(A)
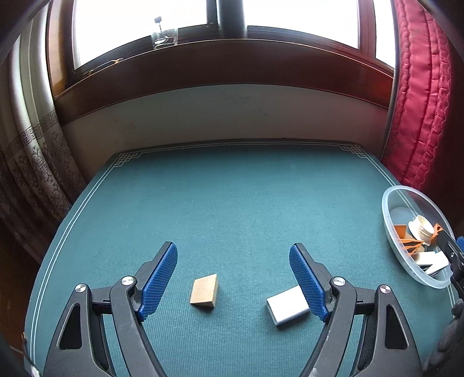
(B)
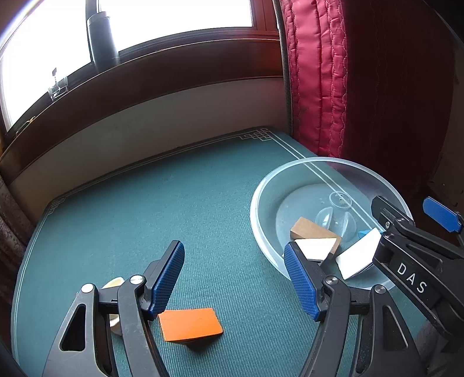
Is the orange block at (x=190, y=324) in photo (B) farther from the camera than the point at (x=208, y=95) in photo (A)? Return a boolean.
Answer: false
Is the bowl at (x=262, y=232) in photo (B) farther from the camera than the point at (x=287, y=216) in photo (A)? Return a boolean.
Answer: false
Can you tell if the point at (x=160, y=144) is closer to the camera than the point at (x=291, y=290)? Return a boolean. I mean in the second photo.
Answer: false
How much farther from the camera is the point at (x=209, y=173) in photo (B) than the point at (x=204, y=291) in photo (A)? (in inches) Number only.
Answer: 7.4
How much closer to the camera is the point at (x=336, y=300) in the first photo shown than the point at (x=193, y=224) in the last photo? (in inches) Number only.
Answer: 7.4
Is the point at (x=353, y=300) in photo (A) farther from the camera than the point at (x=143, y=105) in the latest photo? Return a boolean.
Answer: false
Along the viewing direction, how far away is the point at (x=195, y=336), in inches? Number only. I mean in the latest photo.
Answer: 4.4
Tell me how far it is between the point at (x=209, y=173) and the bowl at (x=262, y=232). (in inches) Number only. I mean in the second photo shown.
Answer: 7.7
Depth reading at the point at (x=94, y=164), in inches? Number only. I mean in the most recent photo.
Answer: 15.9
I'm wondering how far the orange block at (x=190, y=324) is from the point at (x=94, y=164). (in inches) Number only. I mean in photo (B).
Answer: 19.2
